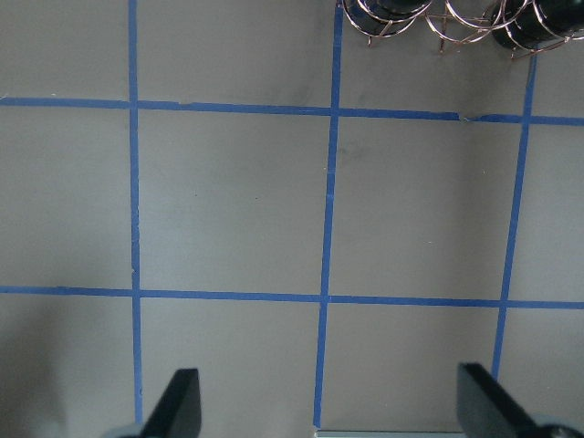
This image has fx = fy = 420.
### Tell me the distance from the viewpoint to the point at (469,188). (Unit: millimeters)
532mm.

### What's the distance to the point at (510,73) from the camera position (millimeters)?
510mm.

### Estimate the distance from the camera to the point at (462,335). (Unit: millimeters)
563mm.

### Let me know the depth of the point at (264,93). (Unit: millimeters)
510mm.

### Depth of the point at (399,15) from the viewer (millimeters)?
390mm.

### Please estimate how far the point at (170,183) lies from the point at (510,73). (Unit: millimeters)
438mm.

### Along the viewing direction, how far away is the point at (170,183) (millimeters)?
525mm.

